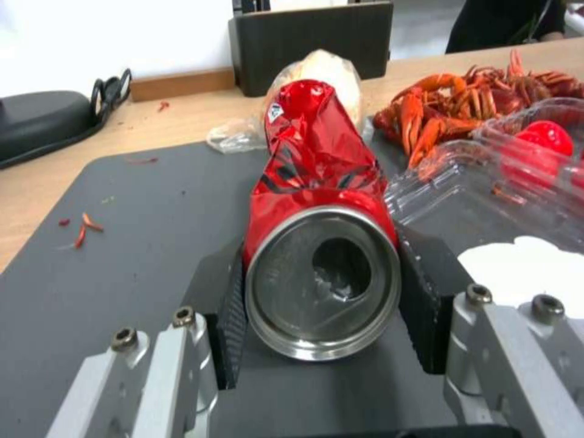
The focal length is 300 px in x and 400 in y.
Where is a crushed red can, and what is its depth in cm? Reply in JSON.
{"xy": [323, 278], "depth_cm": 11.0}
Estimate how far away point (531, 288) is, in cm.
13.0
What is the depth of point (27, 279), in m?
0.17
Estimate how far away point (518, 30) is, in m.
1.41
